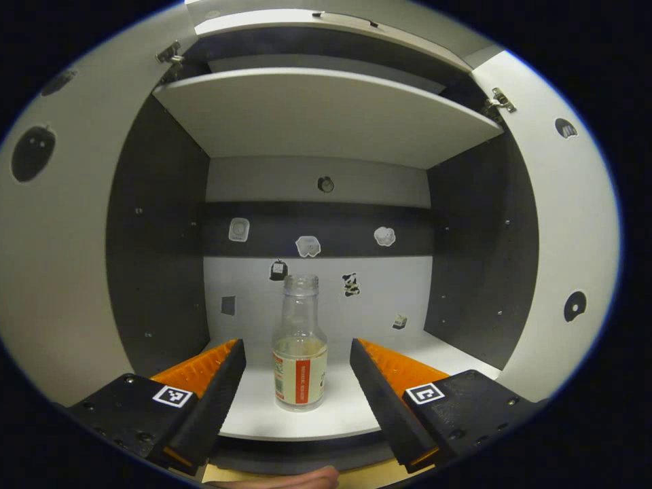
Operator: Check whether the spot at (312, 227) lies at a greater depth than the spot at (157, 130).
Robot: yes
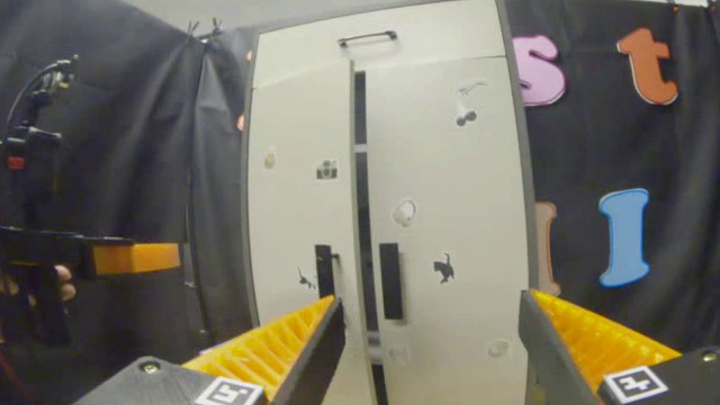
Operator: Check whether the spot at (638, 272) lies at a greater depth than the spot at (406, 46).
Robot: yes
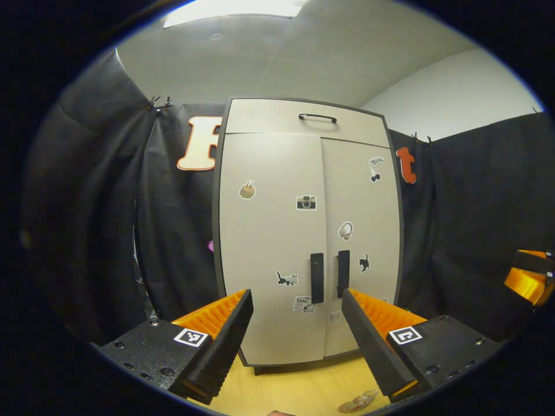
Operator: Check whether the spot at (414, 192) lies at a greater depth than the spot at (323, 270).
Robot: yes
